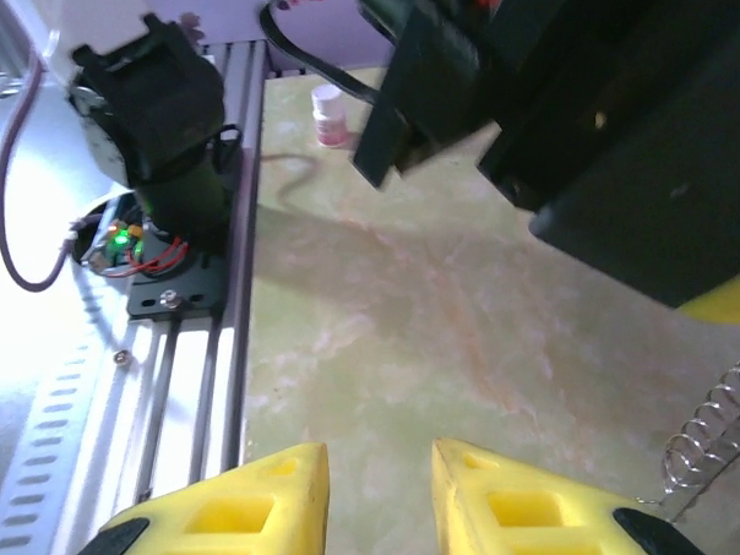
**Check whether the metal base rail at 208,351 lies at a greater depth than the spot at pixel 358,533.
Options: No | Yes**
Yes

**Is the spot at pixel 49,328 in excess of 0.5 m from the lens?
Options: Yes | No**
No

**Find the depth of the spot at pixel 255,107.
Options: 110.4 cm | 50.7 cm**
50.7 cm

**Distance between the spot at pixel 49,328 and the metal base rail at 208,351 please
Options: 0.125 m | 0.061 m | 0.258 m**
0.125 m

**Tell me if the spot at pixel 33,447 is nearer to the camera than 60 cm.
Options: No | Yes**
Yes

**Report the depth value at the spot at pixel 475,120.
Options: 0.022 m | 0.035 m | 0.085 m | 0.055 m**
0.085 m

